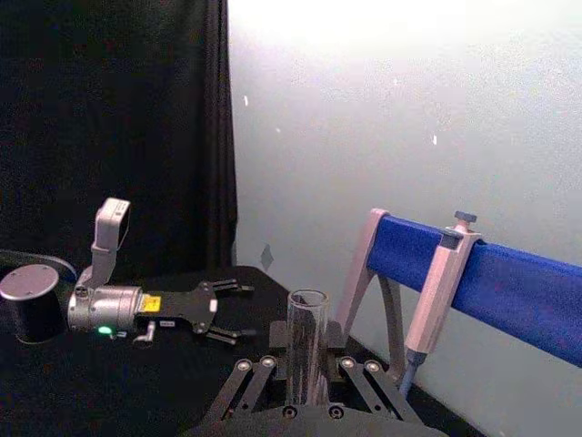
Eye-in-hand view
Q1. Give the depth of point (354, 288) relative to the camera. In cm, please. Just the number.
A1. 44.5

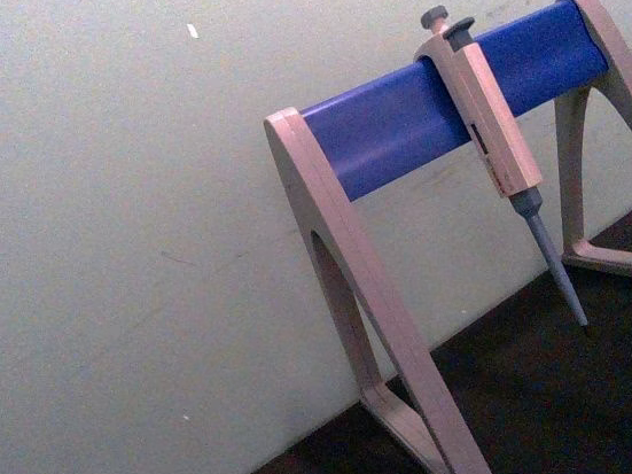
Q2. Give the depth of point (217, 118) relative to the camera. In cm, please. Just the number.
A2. 35.6

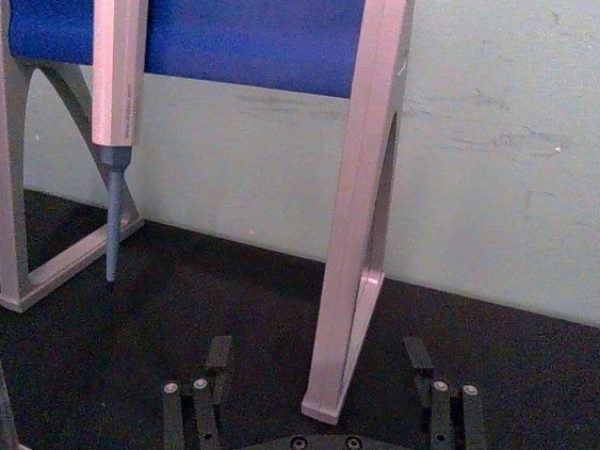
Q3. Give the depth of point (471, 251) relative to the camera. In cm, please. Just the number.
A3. 38.8

